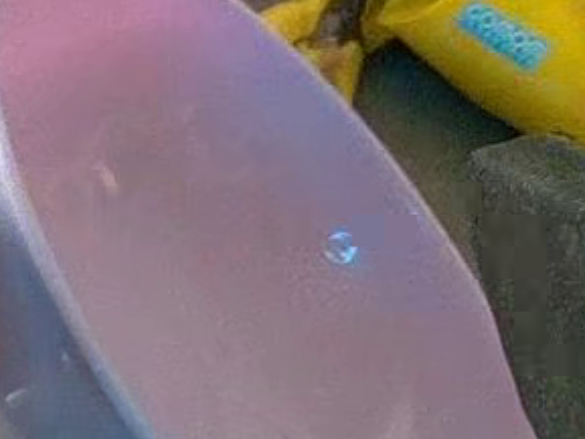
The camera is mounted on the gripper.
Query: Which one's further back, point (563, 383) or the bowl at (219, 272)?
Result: When point (563, 383) and the bowl at (219, 272) are compared by camera distance, the farther is the bowl at (219, 272).
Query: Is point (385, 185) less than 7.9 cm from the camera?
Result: nope
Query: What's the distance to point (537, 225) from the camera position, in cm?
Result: Measured from the camera, point (537, 225) is 8.6 cm away.
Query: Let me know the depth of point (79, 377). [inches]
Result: The distance from the camera to point (79, 377) is 3.1 in.
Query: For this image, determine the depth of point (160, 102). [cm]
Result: From the lens, point (160, 102) is about 17.0 cm away.
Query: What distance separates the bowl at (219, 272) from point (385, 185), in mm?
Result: Measured point to point, the bowl at (219, 272) and point (385, 185) are 44 mm apart.
